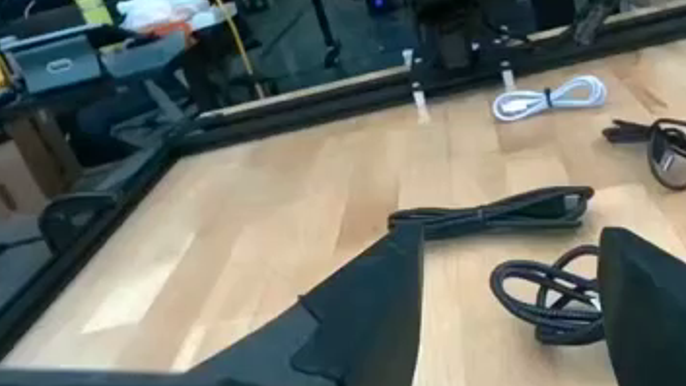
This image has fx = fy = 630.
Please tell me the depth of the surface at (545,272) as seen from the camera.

342 millimeters

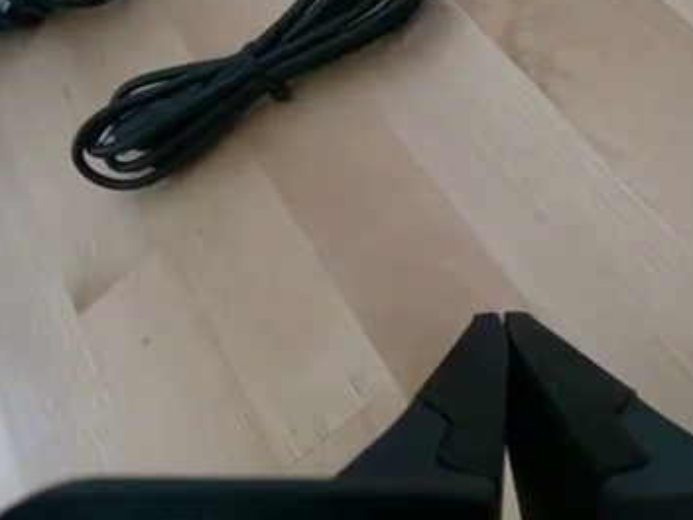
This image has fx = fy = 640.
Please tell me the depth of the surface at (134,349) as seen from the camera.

257 millimeters

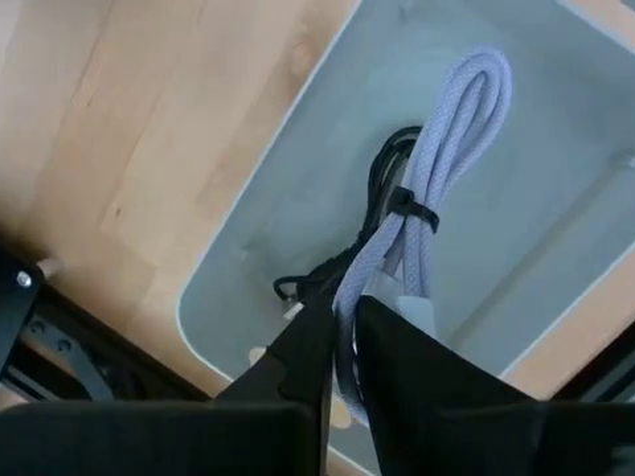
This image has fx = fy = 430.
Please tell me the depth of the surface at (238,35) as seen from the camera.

231 millimeters

